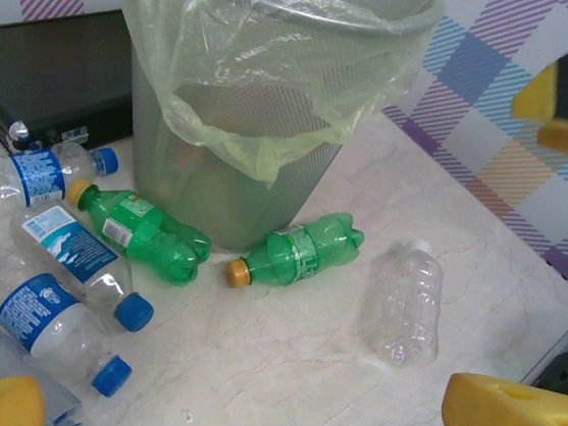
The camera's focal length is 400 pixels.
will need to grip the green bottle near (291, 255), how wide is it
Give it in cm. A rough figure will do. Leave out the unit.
5
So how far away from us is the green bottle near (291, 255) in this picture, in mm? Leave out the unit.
423
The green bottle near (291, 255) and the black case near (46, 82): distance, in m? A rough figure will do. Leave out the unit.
0.35
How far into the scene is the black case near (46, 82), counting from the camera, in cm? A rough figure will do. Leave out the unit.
47
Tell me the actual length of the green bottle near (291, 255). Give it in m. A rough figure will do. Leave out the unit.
0.16
